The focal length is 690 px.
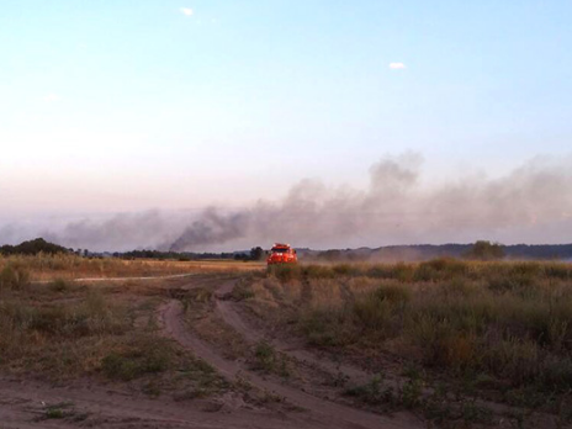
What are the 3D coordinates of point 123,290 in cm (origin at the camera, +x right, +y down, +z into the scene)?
(-561, 263, 2355)

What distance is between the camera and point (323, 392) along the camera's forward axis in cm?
981

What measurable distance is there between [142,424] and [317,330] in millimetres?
5871

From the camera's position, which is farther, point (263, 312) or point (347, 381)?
point (263, 312)

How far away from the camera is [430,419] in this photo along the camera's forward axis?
27.4 ft

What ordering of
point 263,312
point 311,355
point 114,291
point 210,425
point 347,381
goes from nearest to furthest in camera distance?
1. point 210,425
2. point 347,381
3. point 311,355
4. point 263,312
5. point 114,291

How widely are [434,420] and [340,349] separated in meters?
4.31

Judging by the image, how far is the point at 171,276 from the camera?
32.6 metres

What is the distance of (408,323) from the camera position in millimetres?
13080

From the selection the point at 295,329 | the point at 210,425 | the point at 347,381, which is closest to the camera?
the point at 210,425

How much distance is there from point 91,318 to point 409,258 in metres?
39.5

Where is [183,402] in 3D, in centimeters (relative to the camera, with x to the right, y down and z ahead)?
(-145, 265, 957)

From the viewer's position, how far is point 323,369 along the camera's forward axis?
11.2 m

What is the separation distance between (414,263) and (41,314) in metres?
25.7

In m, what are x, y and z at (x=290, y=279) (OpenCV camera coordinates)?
(0.17, 2.72, 28.73)

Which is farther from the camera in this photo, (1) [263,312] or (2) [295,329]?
(1) [263,312]

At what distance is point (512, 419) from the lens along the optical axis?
8199 mm

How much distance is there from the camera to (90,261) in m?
39.4

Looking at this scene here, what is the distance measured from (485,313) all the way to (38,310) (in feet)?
32.9

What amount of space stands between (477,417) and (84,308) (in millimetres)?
10508

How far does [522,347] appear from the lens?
10.6 m

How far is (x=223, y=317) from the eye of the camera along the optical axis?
17.3m
